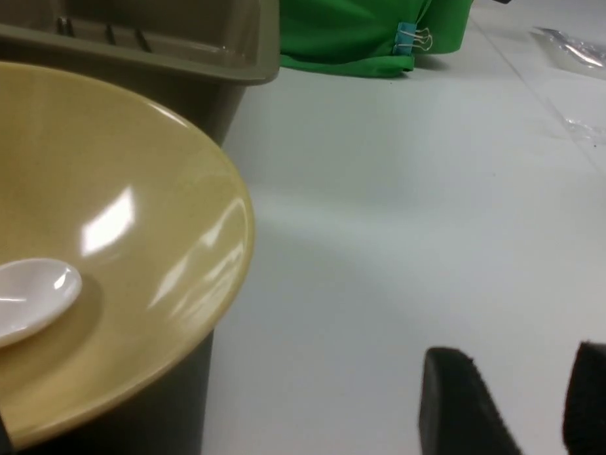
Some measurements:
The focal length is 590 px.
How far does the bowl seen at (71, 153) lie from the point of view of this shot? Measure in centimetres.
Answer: 31.3
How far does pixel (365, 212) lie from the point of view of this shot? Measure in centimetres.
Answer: 42.1
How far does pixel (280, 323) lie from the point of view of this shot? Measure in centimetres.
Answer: 31.8
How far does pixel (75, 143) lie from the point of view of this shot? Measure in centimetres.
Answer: 31.3
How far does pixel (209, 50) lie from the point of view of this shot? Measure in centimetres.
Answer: 58.9
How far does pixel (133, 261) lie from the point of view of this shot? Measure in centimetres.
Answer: 29.8
